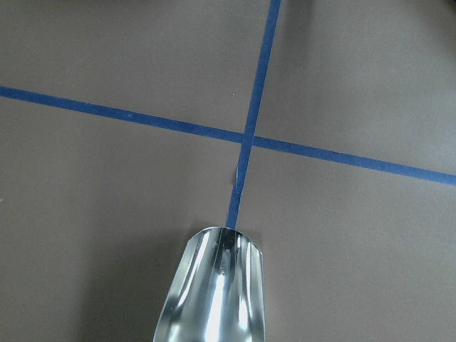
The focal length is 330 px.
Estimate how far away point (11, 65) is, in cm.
32.2
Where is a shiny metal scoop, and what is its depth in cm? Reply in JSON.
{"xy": [214, 304], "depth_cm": 30.0}
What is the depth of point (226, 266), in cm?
30.9
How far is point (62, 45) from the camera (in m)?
0.323
